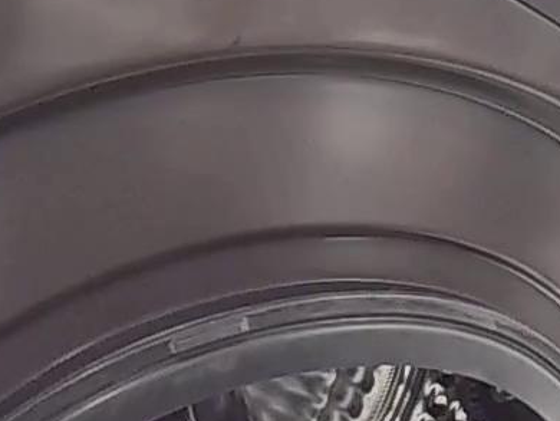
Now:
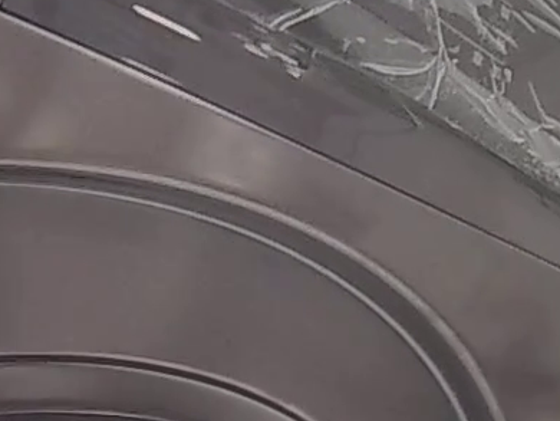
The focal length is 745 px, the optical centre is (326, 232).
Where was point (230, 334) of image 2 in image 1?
[524, 221]
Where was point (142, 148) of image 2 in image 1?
[474, 49]
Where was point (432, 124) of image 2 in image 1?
out of view
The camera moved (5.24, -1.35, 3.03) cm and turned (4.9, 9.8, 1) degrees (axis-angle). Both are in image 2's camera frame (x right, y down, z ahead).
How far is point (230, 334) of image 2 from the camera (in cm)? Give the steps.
Same point in image 1: (524, 221)
Lens distortion: small
Without the rotation = (524, 221) rotated by (-4.9, -9.8, -1) degrees = (393, 282)
Shift in x = 393 − 230 = 163 px
Pixels from centre = 393 − 326 = 67 px
Depth = (focal length × move right − pixels from centre × move ahead) / shift = (745 × 5.24 − 67 × 3.03) / 163 = (3903.8 − 203.01) / 163 = 3700.79 / 163 = 22.7 cm
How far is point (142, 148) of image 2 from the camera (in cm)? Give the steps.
Same point in image 1: (474, 49)
Lens distortion: small
Without the rotation = (474, 49) rotated by (-4.9, -9.8, -1) degrees = (341, 117)
Shift in x = 341 − 142 = 199 px
Pixels from centre = 341 − 326 = 15 px
Depth = (focal length × move right − pixels from centre × move ahead) / shift = (745 × 5.24 − 15 × 3.03) / 199 = (3903.8 − 45.45) / 199 = 3858.35 / 199 = 19.4 cm
